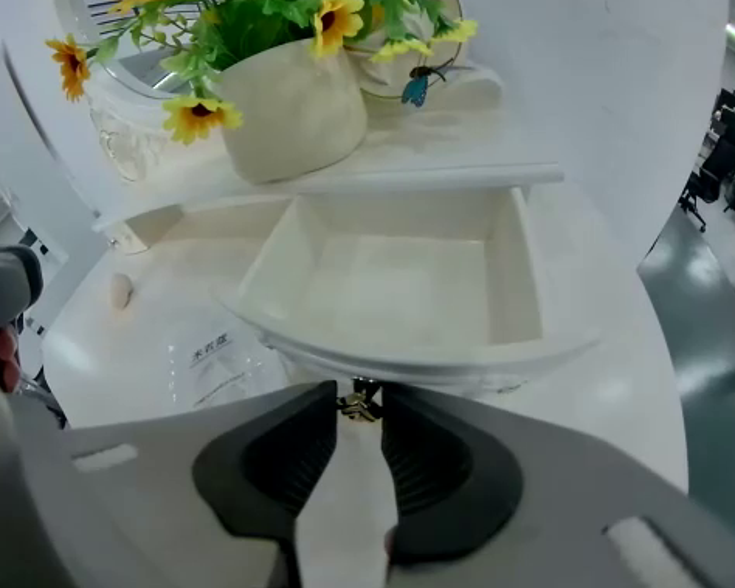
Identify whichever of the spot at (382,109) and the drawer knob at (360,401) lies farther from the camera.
spot at (382,109)

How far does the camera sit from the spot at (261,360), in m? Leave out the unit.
0.170

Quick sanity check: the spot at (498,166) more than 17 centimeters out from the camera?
No

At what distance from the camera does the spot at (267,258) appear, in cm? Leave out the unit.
13.2

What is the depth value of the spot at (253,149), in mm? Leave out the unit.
120

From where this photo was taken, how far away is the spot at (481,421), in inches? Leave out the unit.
2.7

